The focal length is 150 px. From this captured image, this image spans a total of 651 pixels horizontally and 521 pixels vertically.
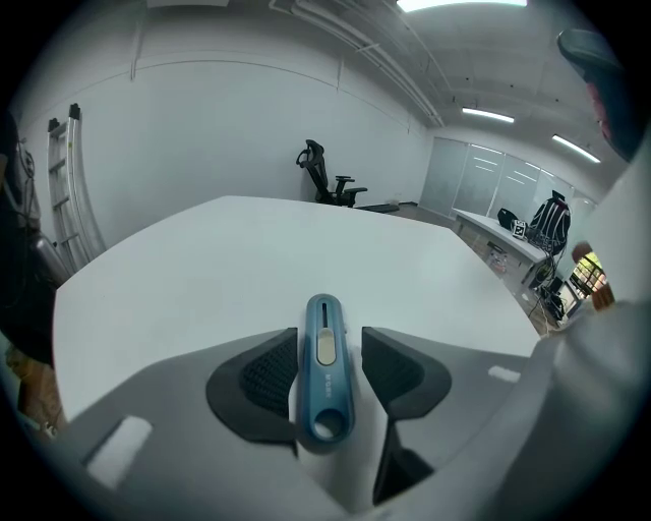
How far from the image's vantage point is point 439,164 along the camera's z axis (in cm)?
369.6

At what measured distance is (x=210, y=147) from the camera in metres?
1.18

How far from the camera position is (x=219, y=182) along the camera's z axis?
4.683 feet

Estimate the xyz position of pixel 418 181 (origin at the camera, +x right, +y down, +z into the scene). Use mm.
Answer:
(2854, -2441, 4137)

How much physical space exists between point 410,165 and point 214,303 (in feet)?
16.17

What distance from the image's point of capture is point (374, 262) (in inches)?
8.89

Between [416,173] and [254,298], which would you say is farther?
[416,173]

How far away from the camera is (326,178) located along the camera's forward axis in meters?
2.13

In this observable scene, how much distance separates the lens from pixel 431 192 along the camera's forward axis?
13.818 ft

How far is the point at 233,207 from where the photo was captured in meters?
0.40

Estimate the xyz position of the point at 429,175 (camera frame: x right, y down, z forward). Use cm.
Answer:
(329.5, -270.8, 408.6)

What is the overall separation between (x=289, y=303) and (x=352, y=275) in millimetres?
88

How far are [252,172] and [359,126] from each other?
2.01 m

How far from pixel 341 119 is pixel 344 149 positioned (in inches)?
18.94

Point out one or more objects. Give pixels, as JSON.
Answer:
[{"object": "blue utility knife", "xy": [322, 370]}]

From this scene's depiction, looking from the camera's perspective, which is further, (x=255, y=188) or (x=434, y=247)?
(x=255, y=188)

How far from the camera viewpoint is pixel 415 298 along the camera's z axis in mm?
169

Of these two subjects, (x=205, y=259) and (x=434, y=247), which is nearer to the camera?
(x=205, y=259)
